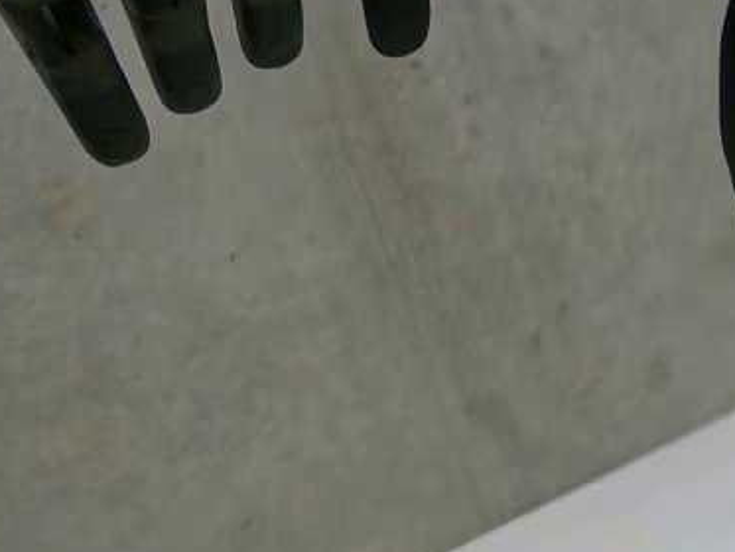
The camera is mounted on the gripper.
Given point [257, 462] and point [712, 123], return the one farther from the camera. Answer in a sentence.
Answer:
That would be point [712, 123].
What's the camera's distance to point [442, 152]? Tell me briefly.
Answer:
Somewhere near 713 millimeters.
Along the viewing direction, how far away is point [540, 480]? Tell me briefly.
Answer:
718 millimeters or so.
